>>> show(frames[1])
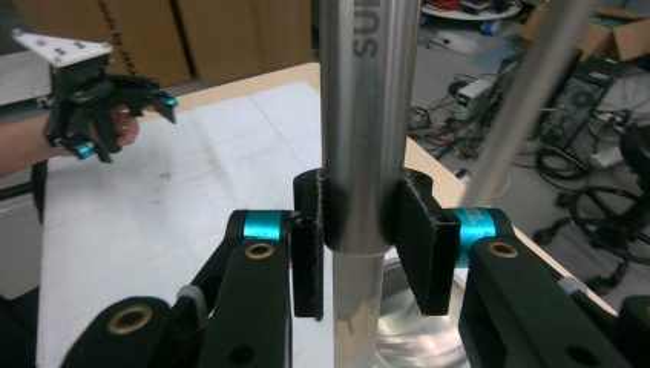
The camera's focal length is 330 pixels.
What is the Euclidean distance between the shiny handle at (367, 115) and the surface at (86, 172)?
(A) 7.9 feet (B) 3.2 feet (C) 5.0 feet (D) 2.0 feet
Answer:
D
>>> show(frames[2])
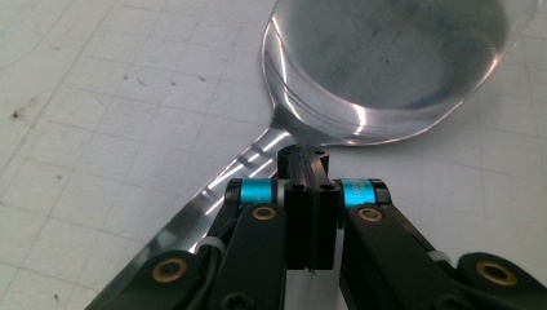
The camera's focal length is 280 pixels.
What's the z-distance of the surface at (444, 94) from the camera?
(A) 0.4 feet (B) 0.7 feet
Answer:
A
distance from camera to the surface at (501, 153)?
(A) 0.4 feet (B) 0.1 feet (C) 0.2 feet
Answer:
A
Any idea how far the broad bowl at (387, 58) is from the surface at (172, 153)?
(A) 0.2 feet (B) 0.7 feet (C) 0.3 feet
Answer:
C
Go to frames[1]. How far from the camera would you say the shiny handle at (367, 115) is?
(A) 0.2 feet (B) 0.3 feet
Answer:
B
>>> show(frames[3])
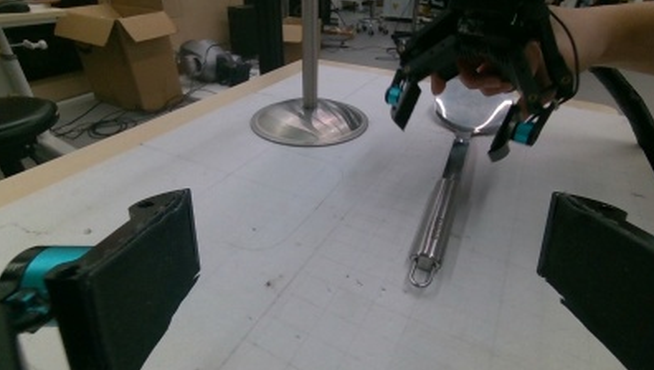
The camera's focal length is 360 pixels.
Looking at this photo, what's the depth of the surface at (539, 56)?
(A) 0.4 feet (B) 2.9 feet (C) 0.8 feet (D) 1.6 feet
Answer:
C
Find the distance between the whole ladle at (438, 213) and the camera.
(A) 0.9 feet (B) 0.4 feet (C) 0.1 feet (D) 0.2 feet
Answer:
A
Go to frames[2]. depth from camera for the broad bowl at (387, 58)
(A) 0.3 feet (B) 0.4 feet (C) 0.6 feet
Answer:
B
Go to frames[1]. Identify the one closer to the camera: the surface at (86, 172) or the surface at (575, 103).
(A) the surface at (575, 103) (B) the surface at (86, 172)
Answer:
B
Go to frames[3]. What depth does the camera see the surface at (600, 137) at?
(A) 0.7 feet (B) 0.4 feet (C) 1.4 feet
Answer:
C
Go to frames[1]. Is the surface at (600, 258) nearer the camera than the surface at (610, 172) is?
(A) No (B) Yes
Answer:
B
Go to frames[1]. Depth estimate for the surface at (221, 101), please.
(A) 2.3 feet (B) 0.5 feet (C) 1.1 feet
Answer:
A
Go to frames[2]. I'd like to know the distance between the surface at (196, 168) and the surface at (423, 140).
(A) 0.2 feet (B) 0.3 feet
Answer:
B
